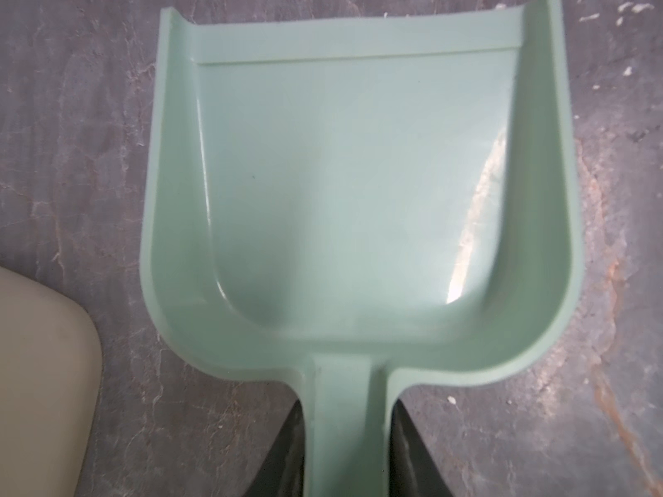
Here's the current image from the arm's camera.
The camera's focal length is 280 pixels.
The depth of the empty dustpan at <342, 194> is 0.116 m.
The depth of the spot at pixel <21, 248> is 0.213 m.
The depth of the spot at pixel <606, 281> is 0.111 m.
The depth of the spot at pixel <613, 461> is 0.106 m.
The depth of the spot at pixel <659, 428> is 0.102 m.
